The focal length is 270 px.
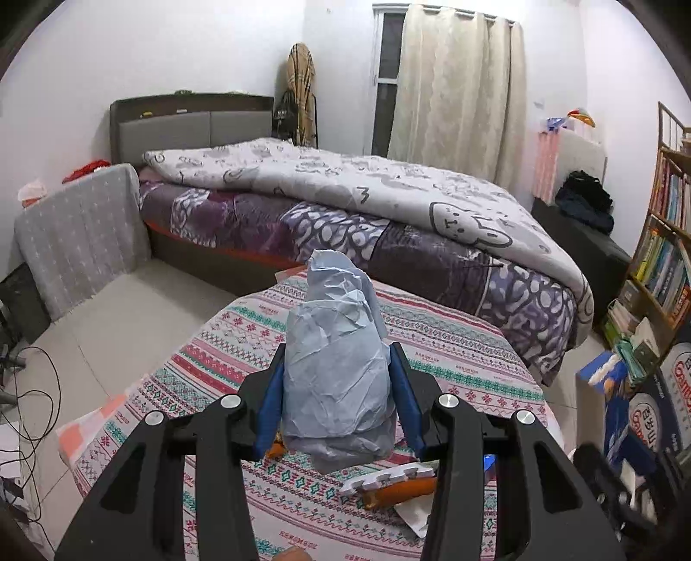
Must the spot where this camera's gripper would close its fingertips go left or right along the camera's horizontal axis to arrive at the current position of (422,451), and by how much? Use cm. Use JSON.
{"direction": "right", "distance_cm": 2.3}

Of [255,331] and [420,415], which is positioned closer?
[420,415]

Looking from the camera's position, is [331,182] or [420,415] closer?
[420,415]

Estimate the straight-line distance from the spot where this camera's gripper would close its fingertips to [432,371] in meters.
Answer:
0.285

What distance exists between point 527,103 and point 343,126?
1.840 m

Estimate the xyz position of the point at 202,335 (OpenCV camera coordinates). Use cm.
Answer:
(-22.6, 8.0, 39.2)

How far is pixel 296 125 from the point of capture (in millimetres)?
2105

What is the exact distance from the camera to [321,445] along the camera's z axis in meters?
0.085

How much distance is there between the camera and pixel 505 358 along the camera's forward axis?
398mm

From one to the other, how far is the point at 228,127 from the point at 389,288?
72.80 inches

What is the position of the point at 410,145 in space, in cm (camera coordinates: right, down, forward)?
(64.7, -129.1, 213.1)

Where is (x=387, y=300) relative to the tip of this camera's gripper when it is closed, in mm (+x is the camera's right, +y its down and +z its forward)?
(91, -7, 380)

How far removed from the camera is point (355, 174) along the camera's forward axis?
784 millimetres

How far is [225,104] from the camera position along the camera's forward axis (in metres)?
1.536

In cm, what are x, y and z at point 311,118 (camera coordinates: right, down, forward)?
(-28.6, -168.6, 227.4)

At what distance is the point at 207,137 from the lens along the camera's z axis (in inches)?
58.31

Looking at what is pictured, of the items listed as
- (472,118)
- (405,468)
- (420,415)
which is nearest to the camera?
(420,415)

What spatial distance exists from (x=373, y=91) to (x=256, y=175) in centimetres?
207.5

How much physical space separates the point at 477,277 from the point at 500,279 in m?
0.053

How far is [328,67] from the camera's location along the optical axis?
2.034 metres

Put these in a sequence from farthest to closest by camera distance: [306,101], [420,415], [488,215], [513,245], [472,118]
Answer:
[306,101] > [472,118] > [488,215] > [513,245] > [420,415]

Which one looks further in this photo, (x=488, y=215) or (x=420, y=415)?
(x=488, y=215)

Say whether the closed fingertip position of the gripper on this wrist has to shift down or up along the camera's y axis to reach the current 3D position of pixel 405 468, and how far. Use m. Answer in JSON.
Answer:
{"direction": "down", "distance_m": 0.146}

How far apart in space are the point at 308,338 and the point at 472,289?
0.510 metres

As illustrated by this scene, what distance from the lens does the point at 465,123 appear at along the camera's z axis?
1835mm

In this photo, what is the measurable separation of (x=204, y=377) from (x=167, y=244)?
0.935 metres

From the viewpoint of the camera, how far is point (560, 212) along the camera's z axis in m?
1.253
